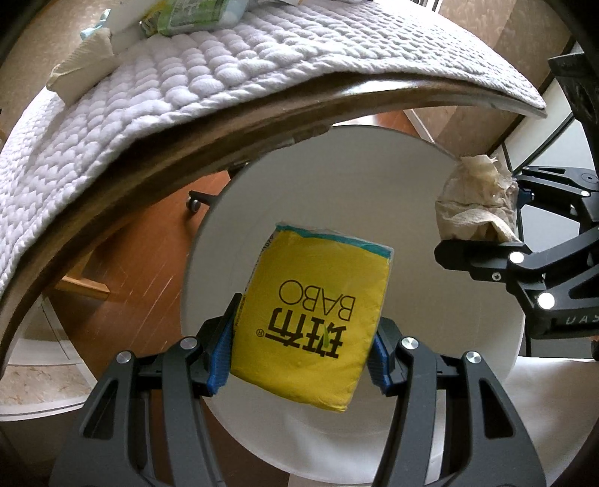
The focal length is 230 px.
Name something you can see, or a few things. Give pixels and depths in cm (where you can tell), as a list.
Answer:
- white round bin (337,180)
- paper towel (475,198): 9.2 cm
- quilted lilac cloth (187,82): 5.9 cm
- yellow tissue pack (318,318): 8.4 cm

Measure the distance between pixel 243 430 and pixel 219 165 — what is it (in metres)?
0.145

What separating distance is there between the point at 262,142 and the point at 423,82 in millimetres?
79

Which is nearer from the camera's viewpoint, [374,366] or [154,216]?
[374,366]

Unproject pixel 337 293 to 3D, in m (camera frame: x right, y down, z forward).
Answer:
(0.015, 0.018, 0.086)

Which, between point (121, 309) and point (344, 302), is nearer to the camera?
point (344, 302)

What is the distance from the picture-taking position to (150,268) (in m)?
0.872

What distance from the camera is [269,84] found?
5.8 centimetres

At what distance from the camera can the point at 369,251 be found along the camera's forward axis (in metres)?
0.090

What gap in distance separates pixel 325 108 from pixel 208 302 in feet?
0.392

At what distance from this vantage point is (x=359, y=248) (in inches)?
3.55

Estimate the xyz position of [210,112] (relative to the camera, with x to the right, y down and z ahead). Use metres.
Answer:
(-0.025, -0.039, 0.056)

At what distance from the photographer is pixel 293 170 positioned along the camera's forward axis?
15.0cm

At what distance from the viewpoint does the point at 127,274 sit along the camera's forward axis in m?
0.856

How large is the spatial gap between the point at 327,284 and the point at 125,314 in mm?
1101

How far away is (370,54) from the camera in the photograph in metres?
0.069

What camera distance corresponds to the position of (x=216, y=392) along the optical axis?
0.065 meters
